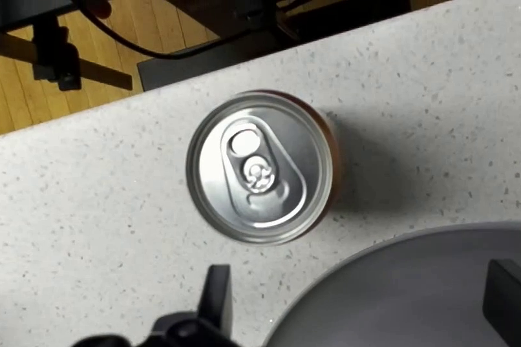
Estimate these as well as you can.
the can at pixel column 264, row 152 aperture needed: 5.6 cm.
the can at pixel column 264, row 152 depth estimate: 16.5 cm.
